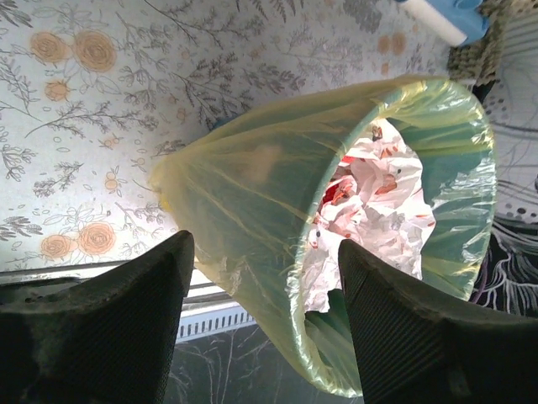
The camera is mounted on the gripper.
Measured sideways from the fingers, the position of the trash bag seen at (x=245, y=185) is 1.4 centimetres left.
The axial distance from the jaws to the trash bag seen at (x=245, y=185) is 6.6 centimetres.
